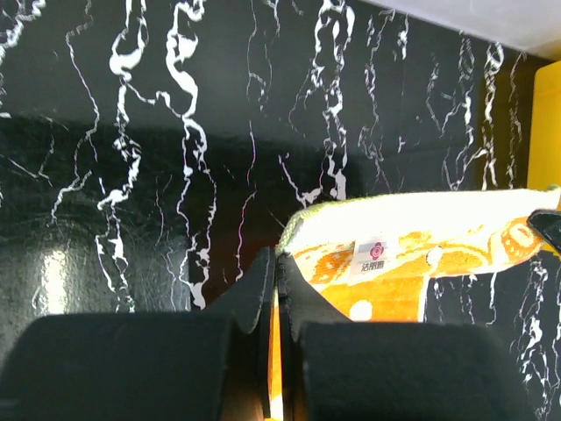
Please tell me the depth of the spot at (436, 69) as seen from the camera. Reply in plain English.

It's about 361 mm away.

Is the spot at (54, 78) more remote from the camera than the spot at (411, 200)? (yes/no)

Yes

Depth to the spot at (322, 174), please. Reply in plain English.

Maybe 319 mm.

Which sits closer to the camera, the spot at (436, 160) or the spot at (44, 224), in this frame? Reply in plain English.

Going with the spot at (44, 224).

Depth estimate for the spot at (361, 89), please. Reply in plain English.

Maybe 328 mm.

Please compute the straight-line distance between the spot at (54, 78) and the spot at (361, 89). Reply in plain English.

I get 255 mm.

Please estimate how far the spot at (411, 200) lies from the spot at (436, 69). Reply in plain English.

approx 251 mm

